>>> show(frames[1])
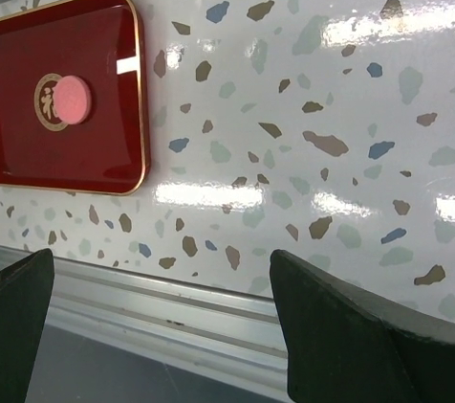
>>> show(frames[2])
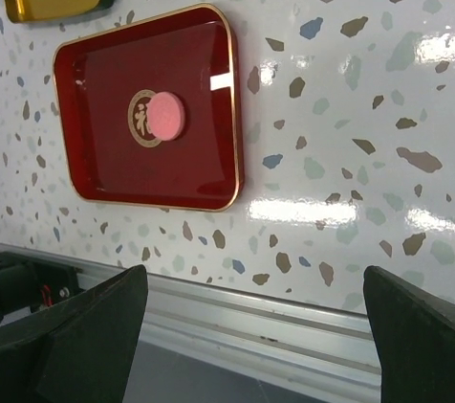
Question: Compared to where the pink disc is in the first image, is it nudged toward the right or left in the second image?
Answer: right

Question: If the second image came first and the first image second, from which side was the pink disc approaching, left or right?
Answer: right

